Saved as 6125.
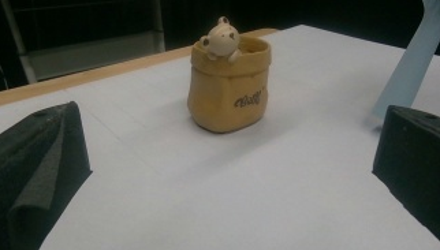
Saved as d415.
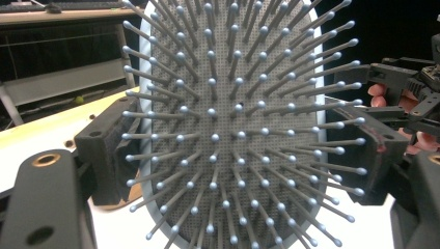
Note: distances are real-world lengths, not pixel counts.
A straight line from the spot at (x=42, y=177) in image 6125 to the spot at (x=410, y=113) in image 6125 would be 10 cm long.
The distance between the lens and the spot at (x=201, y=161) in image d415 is 10 cm.
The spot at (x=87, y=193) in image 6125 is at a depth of 29 cm.
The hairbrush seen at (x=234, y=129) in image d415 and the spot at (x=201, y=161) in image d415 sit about 2 cm from each other.
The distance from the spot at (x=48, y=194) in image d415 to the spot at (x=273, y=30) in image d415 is 10 cm.
